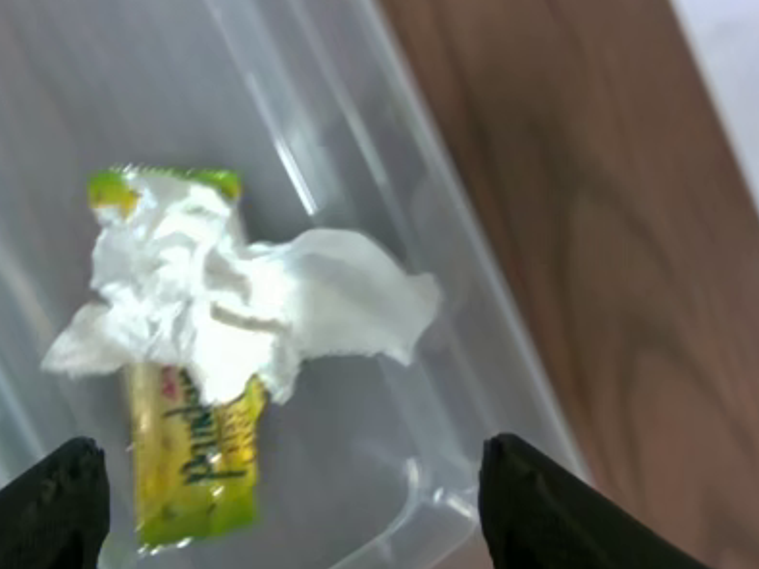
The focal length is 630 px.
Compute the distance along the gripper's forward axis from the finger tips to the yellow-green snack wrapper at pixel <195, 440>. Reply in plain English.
Projected onto the approach axis, the distance from the fingertips to the yellow-green snack wrapper at pixel <195, 440> comes to 9.9 cm.
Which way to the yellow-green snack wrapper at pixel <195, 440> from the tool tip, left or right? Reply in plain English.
To line up with the yellow-green snack wrapper at pixel <195, 440>, the gripper must shift left.
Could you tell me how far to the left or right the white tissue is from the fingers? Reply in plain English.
Laterally, the white tissue lies away from the gripper tips by 2.0 cm to the left.
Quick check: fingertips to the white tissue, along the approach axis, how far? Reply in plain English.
In the gripper's forward direction, the gap from the tips to the white tissue measures 10.9 cm.
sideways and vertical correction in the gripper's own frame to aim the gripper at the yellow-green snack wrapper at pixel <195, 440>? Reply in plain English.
The alignment correction needed for the yellow-green snack wrapper at pixel <195, 440> in gripper coordinates is 3.2 cm to the left and 8.7 cm down.
